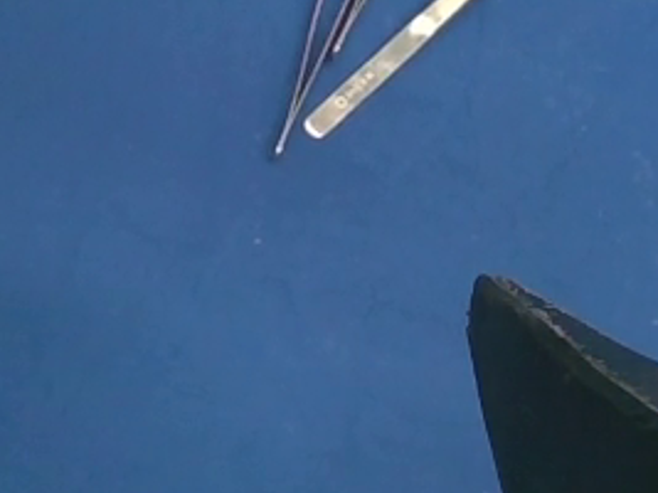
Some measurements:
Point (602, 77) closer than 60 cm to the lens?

Yes.

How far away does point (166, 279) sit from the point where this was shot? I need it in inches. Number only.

14.1

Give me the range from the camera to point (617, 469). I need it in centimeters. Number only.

10.1

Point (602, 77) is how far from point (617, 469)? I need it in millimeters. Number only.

313

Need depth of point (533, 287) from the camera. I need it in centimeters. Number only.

38.1

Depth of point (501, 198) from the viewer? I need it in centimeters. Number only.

38.1

